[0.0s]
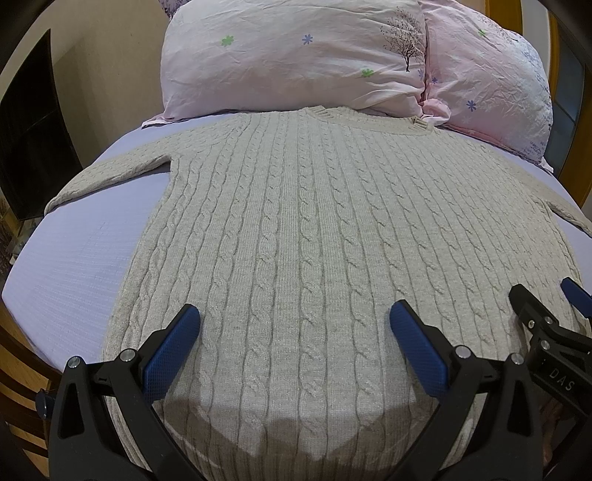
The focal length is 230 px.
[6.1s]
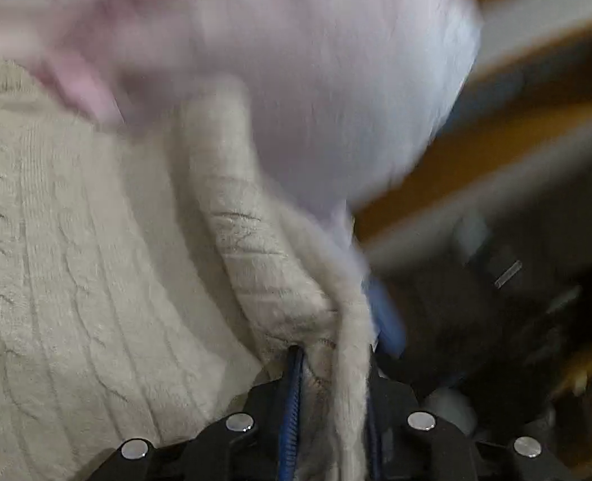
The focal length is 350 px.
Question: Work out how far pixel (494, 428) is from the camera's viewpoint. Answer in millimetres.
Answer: Approximately 172 mm.

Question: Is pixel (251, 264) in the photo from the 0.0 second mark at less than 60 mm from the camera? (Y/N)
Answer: N.

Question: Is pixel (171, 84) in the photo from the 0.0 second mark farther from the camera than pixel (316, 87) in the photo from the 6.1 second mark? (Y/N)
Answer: Y.

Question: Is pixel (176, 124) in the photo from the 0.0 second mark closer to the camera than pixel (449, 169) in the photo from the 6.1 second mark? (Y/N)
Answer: Y.

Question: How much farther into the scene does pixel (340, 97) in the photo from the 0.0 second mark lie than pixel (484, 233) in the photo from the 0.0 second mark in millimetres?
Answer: Approximately 176 mm.

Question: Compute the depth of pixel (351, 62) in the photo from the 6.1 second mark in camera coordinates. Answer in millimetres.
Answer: Approximately 243 mm.

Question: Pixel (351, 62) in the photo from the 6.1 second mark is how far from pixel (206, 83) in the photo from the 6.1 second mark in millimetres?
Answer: Approximately 110 mm.

